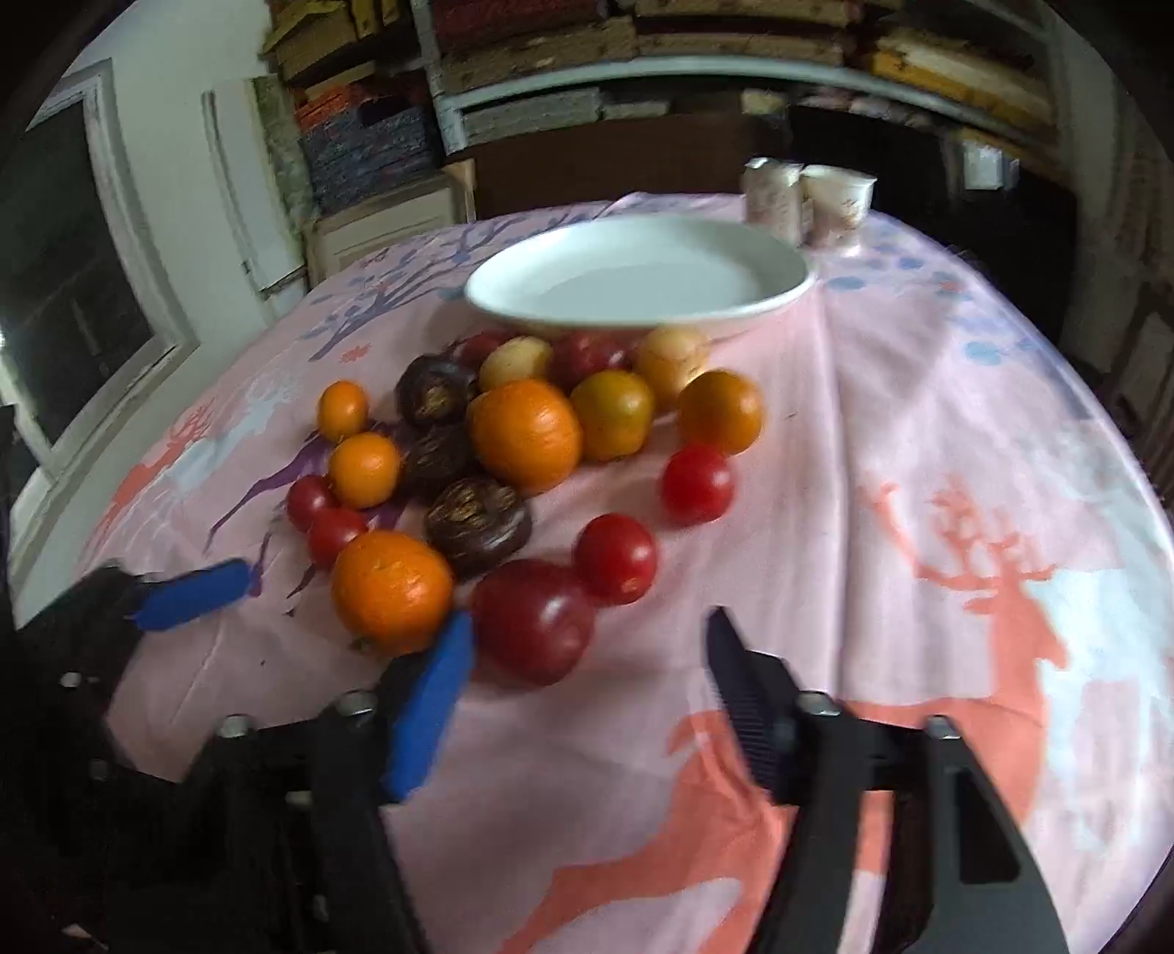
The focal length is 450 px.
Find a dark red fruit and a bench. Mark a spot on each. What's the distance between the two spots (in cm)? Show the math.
Dark red fruit: pixel (531, 621), depth ≈ 11.9 cm
Bench: pixel (916, 410), depth ≈ 18.7 cm
Difference in the image plane ≈ 20.2 cm
Depth difference = 18.7 − 11.9 = 6.8 cm
Straight-line distance = √(difference in the image plane² + depth difference²) = √(20.2² + 6.8²) = 21.3 cm
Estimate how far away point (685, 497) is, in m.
0.158
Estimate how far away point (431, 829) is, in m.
0.102
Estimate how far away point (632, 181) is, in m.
0.972
